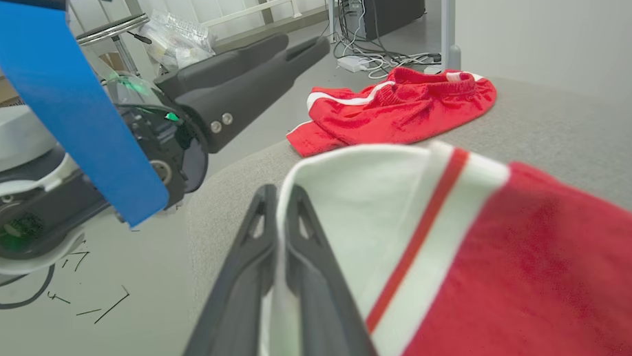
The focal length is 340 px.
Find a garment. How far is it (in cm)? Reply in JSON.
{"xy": [418, 105], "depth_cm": 38.6}
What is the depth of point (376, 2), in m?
1.86
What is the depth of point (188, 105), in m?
0.14
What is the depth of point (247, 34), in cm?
273.2
